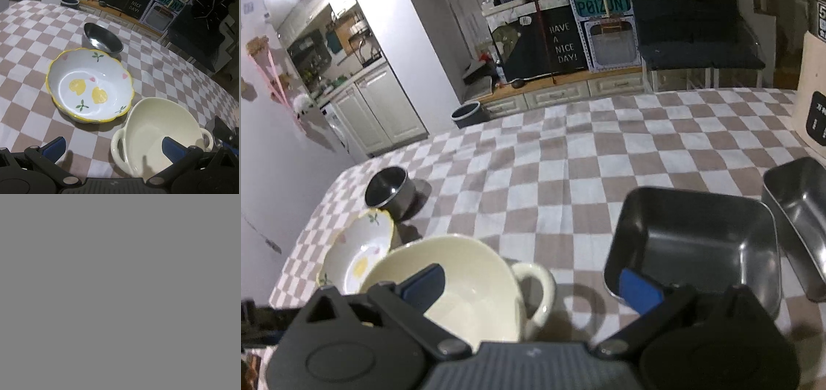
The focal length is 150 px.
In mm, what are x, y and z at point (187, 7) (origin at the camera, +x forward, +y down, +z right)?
(1410, -1119, 849)

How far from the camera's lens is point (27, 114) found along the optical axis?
0.649 feet

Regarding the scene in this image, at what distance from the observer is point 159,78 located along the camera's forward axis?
0.381 metres

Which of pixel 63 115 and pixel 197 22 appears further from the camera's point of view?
pixel 197 22

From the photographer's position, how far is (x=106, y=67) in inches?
11.29

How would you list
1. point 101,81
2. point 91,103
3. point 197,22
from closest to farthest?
1. point 91,103
2. point 101,81
3. point 197,22

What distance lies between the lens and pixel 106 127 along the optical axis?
9.56 inches

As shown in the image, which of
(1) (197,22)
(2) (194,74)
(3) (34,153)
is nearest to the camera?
(3) (34,153)

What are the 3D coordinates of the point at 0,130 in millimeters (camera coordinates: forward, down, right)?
(163, 50, -182)

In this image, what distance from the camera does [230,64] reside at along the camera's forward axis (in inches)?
88.44

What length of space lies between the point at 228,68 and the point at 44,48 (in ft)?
10.588

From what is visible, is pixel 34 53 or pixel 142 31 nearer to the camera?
pixel 34 53

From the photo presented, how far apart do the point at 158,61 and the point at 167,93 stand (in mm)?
116

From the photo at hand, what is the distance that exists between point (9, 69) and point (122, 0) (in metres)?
1.863

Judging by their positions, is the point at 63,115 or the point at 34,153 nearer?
the point at 34,153

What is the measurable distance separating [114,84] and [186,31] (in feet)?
6.023

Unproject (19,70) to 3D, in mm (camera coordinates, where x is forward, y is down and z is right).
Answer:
(230, -55, -192)

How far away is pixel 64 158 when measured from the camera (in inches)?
7.40

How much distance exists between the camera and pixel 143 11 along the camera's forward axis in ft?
5.471

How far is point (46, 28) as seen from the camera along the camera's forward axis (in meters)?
0.321

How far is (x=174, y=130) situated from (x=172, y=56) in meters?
0.313

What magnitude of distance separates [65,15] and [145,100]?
14.50 inches

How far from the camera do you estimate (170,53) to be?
490 mm
